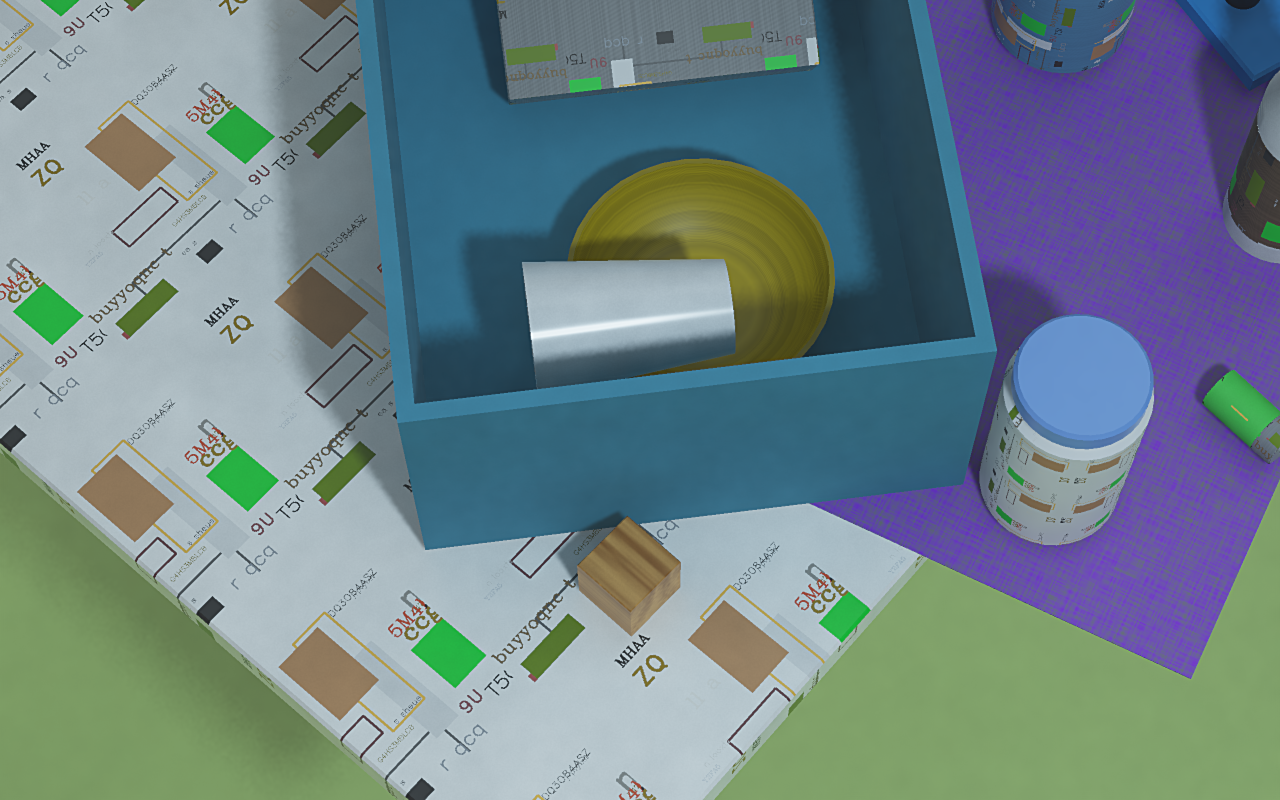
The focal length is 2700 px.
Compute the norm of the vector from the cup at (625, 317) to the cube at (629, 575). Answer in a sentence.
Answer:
A straight line from the cup at (625, 317) to the cube at (629, 575) would be 0.14 metres long.
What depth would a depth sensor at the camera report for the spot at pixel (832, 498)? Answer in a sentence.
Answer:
The camera sees the spot at pixel (832, 498) at a depth of 1.49 metres.
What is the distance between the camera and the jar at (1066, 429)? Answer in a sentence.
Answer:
Along the camera's viewing axis, the jar at (1066, 429) is 1.36 metres out.
